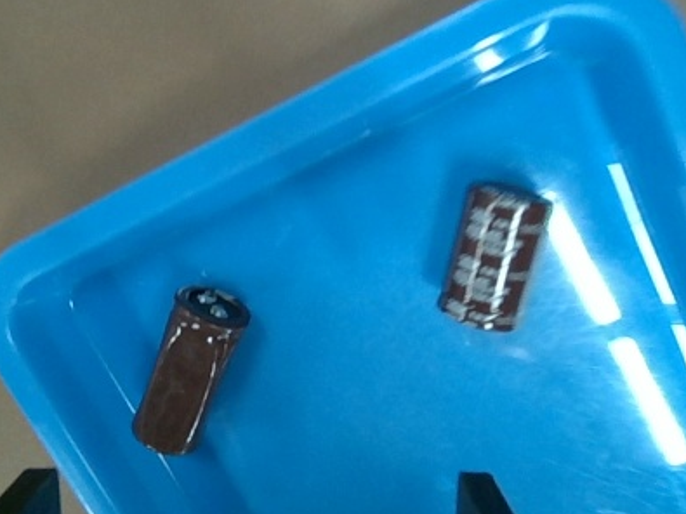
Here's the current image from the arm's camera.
Input: Which is nearer in depth, the point at pixel (494, 256) or pixel (287, 422)?
Output: point at pixel (494, 256)
Input: Which one is deeper in the image, pixel (461, 434) or pixel (461, 85)?
Output: pixel (461, 434)
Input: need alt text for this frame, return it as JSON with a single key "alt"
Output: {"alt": "Two dark brown capacitors lying apart in a shiny blue tray, with black gripper tips at the bottom edge"}
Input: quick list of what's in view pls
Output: two brown capacitors, blue tray, black gripper tips, brownish surface
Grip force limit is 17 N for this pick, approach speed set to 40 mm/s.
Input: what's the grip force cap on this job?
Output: The grip force limit is 17 N.
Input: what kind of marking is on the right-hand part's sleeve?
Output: It has rows of pale printed text running along its dark brown sleeve.
